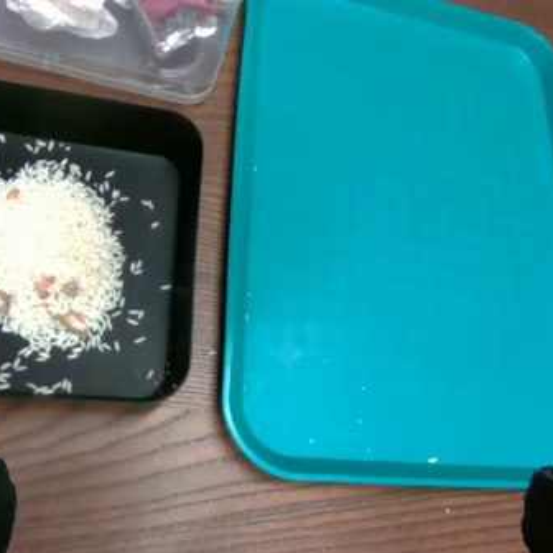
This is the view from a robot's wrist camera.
Input: how much sideways and how much vertical for the gripper to target the black tray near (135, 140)
Output: 9.0 cm left / 1.0 cm up
Input: Quick check: fingertips to the black tray, along the approach axis, how far?
Output: 29.3 cm
